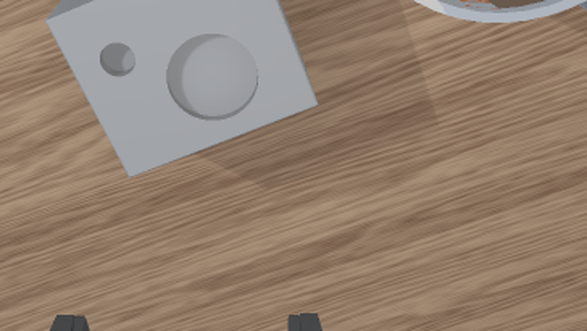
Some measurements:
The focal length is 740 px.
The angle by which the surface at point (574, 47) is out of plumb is 90°.
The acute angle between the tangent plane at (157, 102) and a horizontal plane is 0°.
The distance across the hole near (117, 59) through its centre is 1 centimetre.
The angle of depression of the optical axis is 63°.
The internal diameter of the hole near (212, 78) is 3 centimetres.
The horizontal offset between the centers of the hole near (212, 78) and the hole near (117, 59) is 3 centimetres.
